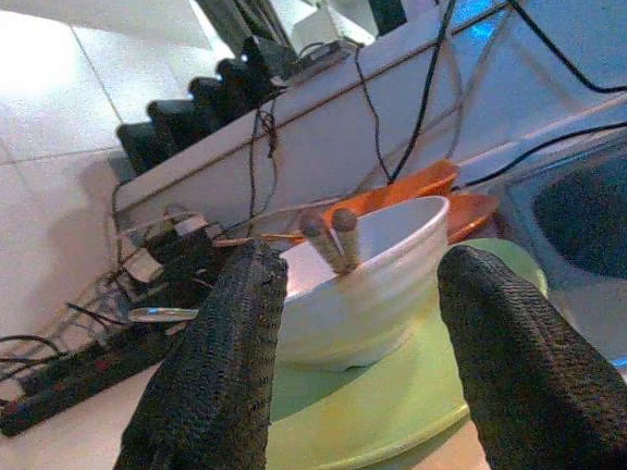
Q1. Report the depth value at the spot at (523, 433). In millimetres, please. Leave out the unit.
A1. 65

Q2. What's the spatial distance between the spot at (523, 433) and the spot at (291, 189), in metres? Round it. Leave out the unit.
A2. 0.61

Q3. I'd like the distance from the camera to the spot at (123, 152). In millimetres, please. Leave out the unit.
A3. 863

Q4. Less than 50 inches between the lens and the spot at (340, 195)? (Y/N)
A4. Y

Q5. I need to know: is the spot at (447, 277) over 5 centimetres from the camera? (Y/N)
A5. Y

